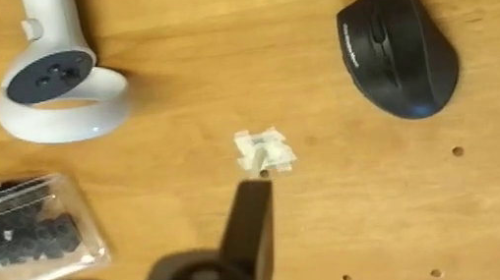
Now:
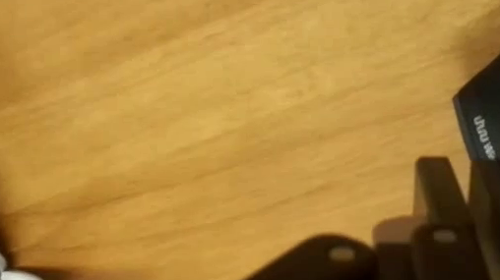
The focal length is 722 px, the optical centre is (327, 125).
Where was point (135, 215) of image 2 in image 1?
[173, 47]
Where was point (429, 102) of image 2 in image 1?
[325, 14]
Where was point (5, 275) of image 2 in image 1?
[94, 68]
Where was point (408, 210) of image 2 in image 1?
[306, 62]
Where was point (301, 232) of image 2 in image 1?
[254, 66]
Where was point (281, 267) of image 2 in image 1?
on the gripper
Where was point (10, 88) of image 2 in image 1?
out of view
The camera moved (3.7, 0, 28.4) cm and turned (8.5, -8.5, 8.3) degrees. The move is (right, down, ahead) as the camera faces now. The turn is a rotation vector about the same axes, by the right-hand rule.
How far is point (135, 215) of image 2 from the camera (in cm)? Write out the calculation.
Same point in image 1: (173, 47)
Lens distortion: small
Corrected for the turn = (173, 47) rotated by (-8.5, 8.5, -8.3) degrees = (281, 170)
Parallax in x = 281 - 135 = 146 px
Pixels from centre = 281 - 327 = -46 px
Depth = (focal length × move right - pixels from centre × move ahead) / parallax = (722 × 3.7 - (-46) × 28.4) / 146 = (2671.4 - (-1306.4)) / 146 = 3977.8 / 146 = 27.2 cm
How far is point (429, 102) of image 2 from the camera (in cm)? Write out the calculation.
Same point in image 1: (325, 14)
Lens distortion: small
Corrected for the turn = (325, 14) rotated by (-8.5, 8.5, -8.3) degrees = (424, 115)
Parallax in y = 115 - 102 = 13 px
Pixels from centre = 115 - 125 = -10 px
Depth = (focal length × move down - pixels from centre × move ahead) / parallax = (722 × 0 - (-10) × 28.4) / 13 = (0 - (-284)) / 13 = 284 / 13 = 21.8 cm
